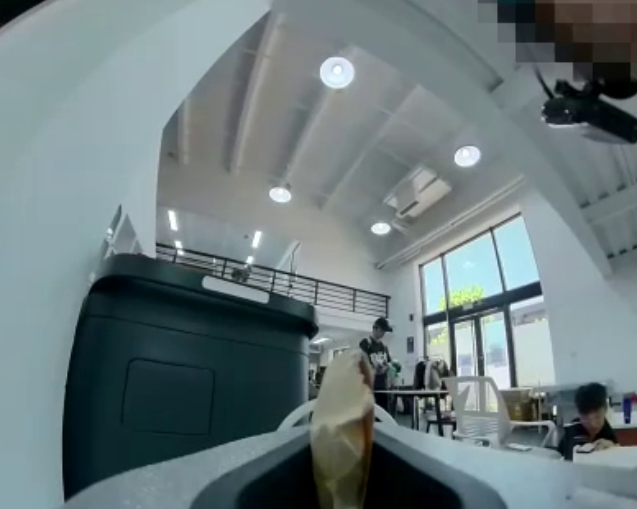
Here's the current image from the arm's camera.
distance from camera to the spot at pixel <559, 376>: 2817 mm.
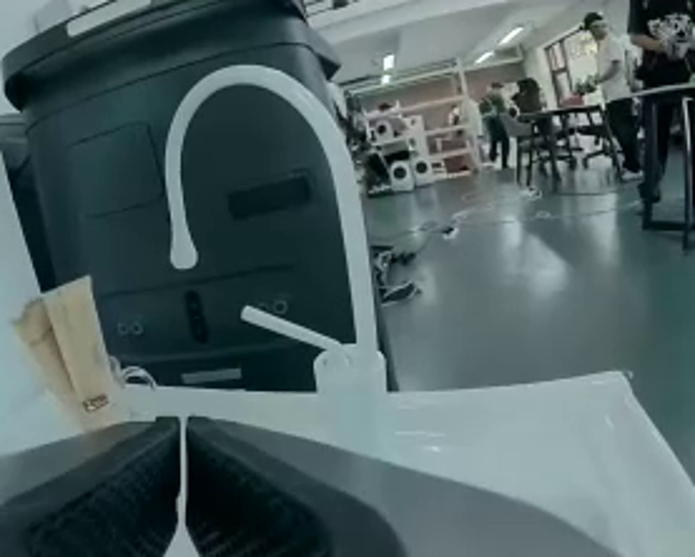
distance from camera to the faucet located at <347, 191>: 259 mm.
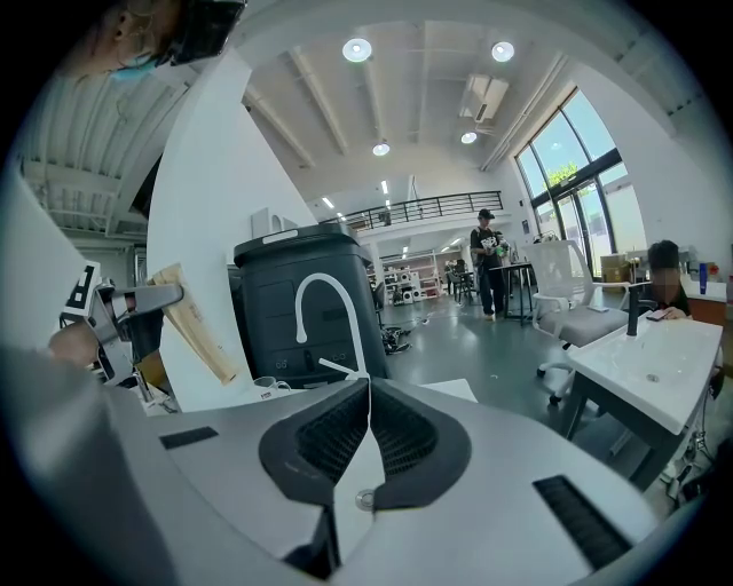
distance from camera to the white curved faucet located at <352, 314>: 349 mm.
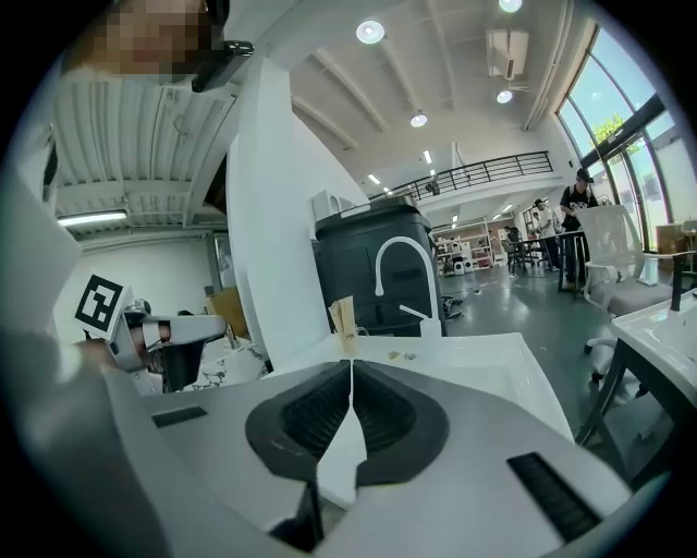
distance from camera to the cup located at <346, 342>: 531 mm.
